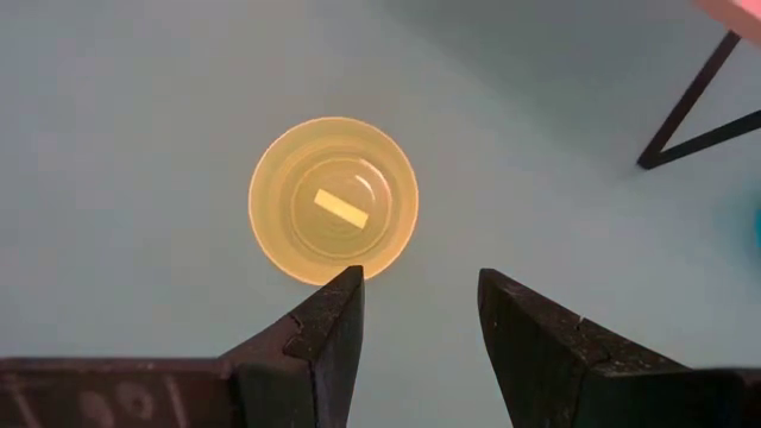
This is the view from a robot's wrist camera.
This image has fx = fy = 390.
How far off is the yellow-green bowl from the hand's fingertips in cm? Round it. Don't use digits. (Use "can't see it" if it's out of view.)
twenty centimetres
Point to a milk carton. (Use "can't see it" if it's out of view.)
can't see it
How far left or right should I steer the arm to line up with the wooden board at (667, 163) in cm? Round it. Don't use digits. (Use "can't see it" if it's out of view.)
can't see it
